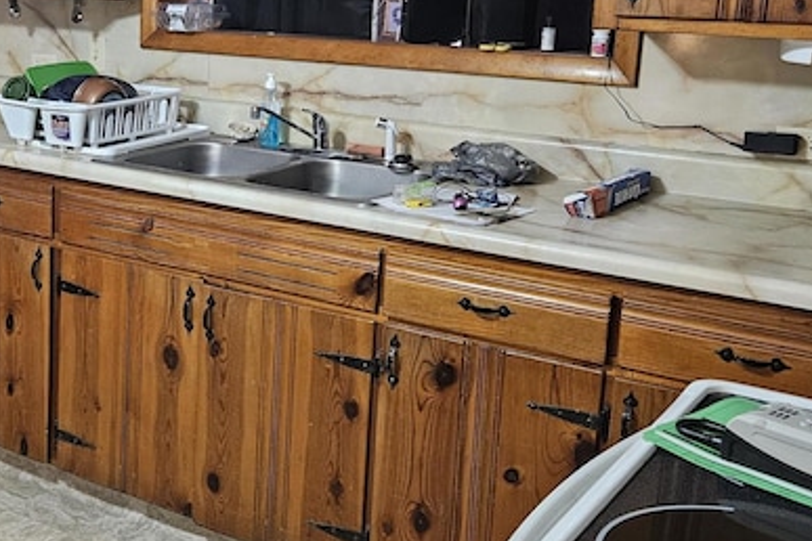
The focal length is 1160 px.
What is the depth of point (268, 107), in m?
3.422
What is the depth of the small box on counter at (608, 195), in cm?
268.8
